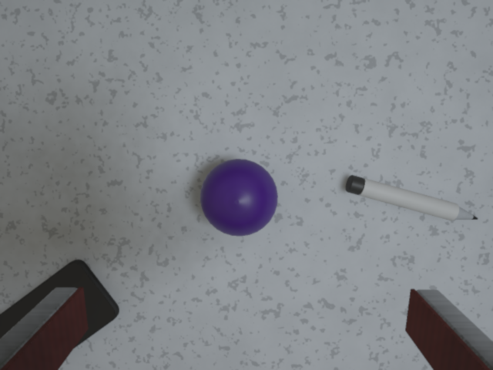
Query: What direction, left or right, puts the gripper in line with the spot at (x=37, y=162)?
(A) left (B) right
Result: A
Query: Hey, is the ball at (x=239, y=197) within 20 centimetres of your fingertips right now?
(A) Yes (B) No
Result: A
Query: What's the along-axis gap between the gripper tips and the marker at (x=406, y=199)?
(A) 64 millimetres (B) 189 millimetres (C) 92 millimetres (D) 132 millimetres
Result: B
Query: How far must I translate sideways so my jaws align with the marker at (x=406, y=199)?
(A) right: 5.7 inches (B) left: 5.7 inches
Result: A
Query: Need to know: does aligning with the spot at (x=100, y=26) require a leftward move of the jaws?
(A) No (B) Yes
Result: B
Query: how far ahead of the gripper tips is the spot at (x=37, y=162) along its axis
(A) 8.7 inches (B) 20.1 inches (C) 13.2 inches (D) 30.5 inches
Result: A
